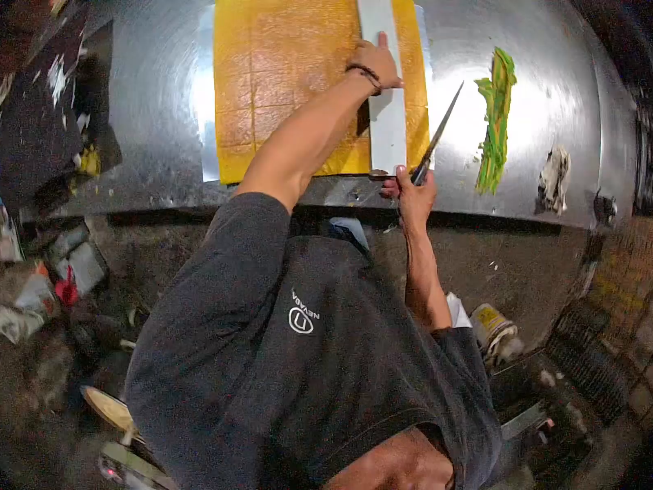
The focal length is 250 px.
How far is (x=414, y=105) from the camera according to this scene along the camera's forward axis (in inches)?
16.53

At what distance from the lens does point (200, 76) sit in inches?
14.38

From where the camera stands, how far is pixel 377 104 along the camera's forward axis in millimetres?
401

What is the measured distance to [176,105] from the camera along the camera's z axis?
15.04 inches

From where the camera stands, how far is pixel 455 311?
1574 millimetres

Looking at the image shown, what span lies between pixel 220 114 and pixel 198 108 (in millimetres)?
62

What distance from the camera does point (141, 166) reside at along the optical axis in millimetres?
412

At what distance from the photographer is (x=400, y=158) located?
444mm

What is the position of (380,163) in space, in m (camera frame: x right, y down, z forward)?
(0.101, -0.151, 0.443)

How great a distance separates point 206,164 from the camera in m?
0.441

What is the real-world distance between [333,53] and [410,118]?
0.194 meters

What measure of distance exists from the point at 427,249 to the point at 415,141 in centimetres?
21.3

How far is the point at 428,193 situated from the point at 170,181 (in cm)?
51.6

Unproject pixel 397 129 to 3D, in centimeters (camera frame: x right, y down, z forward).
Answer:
(13.5, -21.6, 42.3)

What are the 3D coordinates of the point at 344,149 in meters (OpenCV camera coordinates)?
(0.035, -0.179, 0.447)

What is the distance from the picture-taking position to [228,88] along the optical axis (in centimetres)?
37.1
